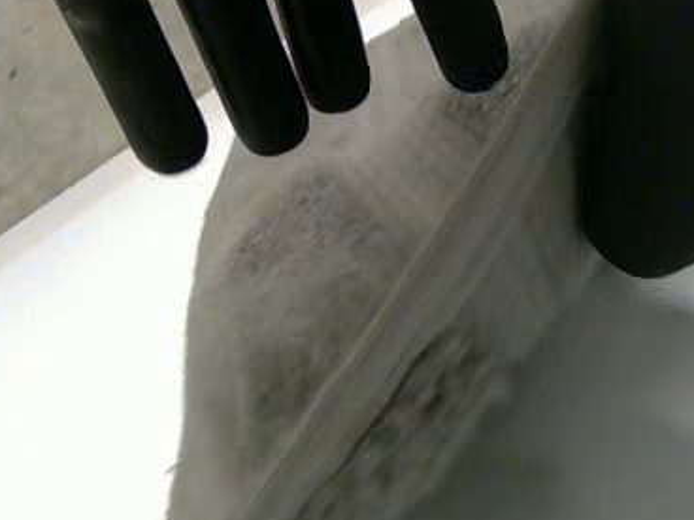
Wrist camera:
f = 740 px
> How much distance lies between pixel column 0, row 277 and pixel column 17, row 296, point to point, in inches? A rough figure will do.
2 inches
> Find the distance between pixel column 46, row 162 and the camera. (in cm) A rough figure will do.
63 centimetres
